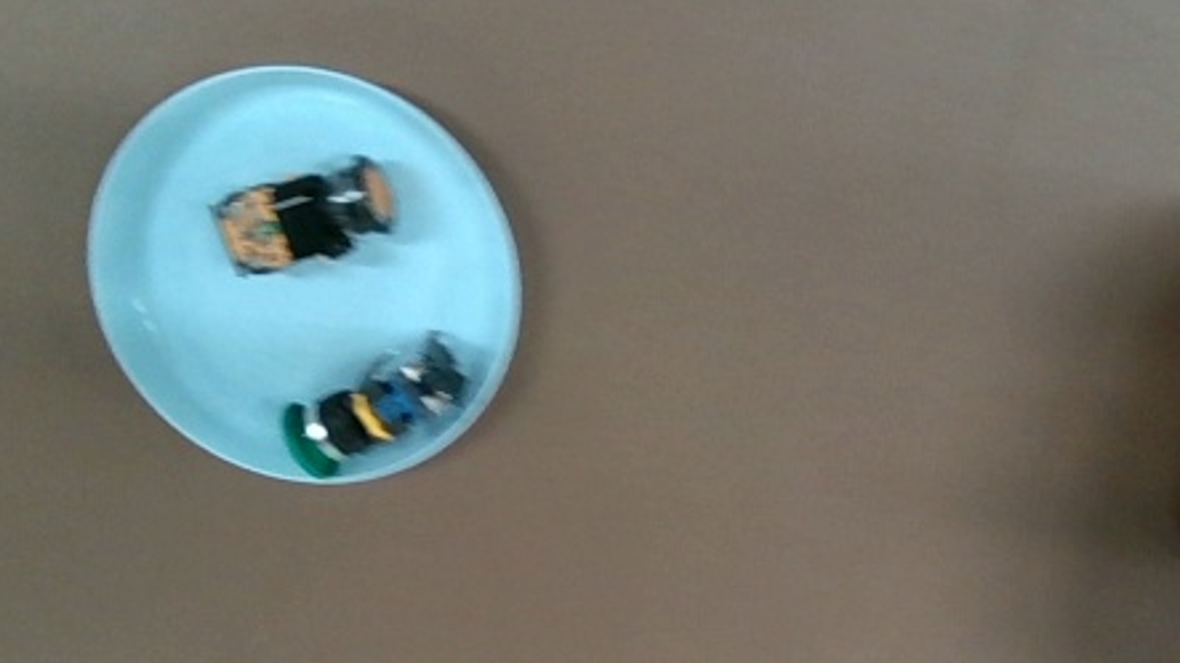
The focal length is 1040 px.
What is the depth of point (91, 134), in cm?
44.5
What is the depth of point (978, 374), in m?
0.48
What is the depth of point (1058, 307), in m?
0.47
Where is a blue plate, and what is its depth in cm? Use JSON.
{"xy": [219, 347], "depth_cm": 47.4}
